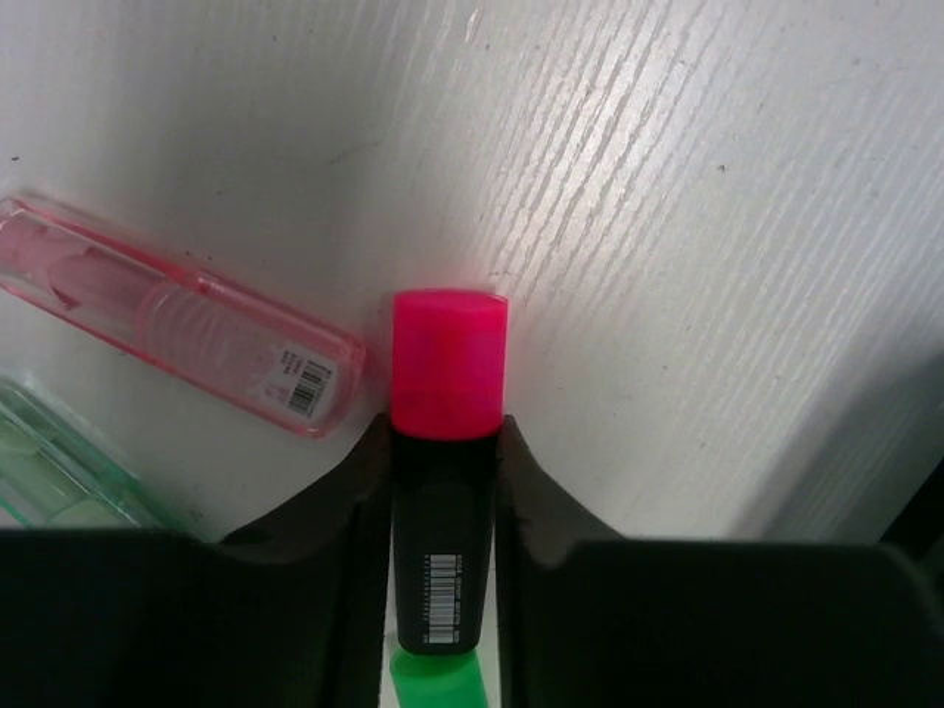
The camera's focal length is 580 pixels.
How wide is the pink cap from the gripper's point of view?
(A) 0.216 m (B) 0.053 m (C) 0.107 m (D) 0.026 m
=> D
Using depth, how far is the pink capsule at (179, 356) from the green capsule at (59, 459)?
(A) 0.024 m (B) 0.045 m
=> B
